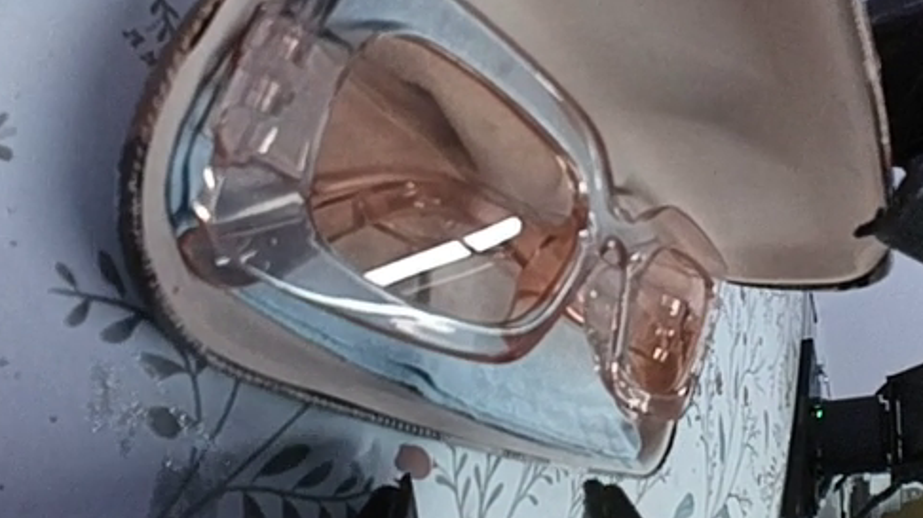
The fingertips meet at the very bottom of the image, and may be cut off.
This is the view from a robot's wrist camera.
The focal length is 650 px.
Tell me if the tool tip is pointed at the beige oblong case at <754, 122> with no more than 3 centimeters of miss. No
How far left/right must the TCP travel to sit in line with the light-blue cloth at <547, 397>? Right: 0.6 centimeters
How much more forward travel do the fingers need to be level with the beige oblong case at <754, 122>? 3.2 centimeters
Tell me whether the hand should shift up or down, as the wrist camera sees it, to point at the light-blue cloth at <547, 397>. Up
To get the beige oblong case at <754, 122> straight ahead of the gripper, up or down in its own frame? Up
